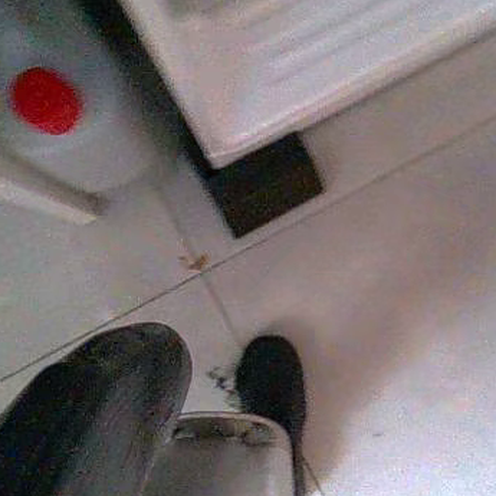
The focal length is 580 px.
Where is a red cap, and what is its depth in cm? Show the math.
Location: (51, 95)
Edges: (32, 127), (58, 75)
Size in pixels = √((58 - 32)² + (127 - 75)²) = 58 px
Actual size ≈ 3.9 cm
Depth = focal length × actual size / size in pixels = 580 × 3.9 / 58 = 39.0 cm
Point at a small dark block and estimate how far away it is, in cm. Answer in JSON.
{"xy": [266, 180], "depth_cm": 58.1}
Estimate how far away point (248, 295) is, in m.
0.632
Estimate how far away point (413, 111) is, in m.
0.627
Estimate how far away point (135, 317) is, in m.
0.627
